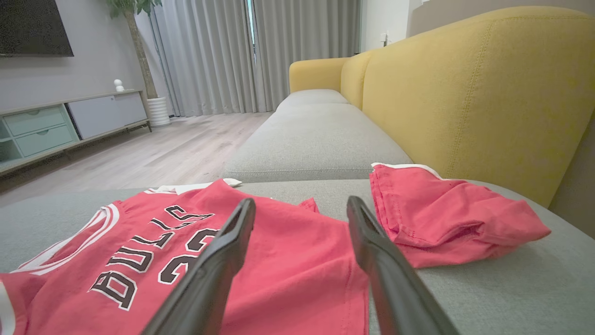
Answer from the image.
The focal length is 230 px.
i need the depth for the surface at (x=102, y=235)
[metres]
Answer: Close to 0.30 m.
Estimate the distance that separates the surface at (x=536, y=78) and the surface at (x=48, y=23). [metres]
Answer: 3.22 m
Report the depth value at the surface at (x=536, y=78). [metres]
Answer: The surface at (x=536, y=78) sits about 0.43 m away.
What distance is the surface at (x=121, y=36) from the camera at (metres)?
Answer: It's 2.69 m away.
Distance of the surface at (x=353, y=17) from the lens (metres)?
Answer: Its depth is about 3.02 m.
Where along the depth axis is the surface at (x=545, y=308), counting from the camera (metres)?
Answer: That's 0.19 m.
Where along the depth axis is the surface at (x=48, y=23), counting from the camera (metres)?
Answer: I'd estimate 1.82 m.
